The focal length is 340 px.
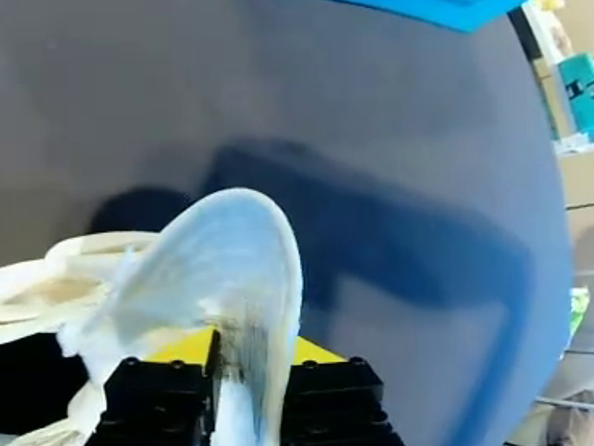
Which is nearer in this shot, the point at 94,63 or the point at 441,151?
the point at 94,63

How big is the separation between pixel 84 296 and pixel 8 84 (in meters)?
0.14

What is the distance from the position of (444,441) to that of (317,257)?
29.8cm

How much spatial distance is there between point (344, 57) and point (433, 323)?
0.26m

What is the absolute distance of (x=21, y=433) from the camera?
0.11 m

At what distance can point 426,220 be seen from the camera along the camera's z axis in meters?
0.30

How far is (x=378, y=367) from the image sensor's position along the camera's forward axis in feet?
0.86

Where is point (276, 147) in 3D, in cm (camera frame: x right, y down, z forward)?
(-1.3, -5.1, 23.0)

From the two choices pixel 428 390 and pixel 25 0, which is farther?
pixel 428 390

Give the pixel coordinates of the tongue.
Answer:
(220,267)

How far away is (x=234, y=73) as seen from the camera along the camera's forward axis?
0.715ft

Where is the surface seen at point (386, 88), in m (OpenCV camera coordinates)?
(0.087, -0.123, 0.292)

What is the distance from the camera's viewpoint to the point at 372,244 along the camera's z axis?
0.27 m

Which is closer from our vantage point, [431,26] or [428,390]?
[428,390]

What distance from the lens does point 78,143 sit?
16.5 centimetres

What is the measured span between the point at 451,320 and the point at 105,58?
1.231 ft

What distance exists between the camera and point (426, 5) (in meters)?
0.31

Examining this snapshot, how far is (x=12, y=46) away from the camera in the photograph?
0.457 feet
